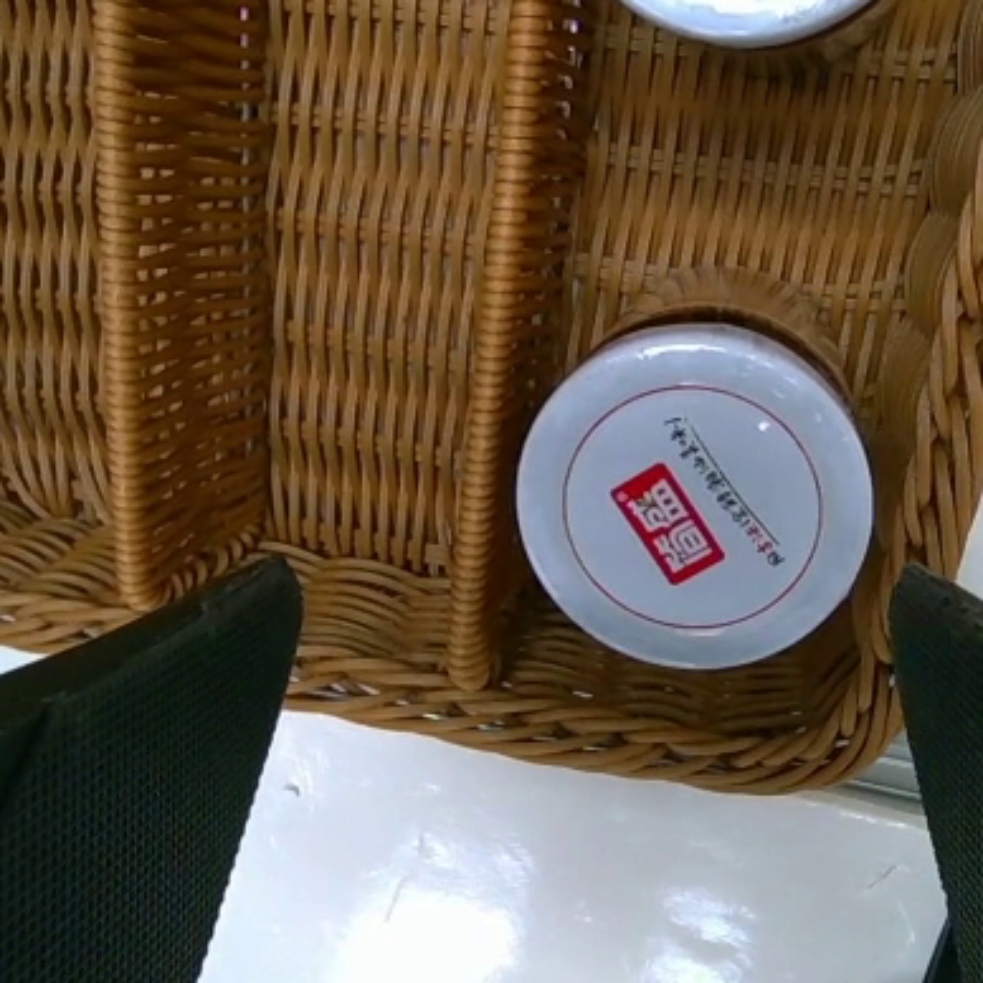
Q1. How far left or right should I steer the arm to line up with the jar in centimetres?
A1. right by 1.6

Q2. Going 4 cm along the direction the fingers point: short of the jar still? Yes or no?
A2. No

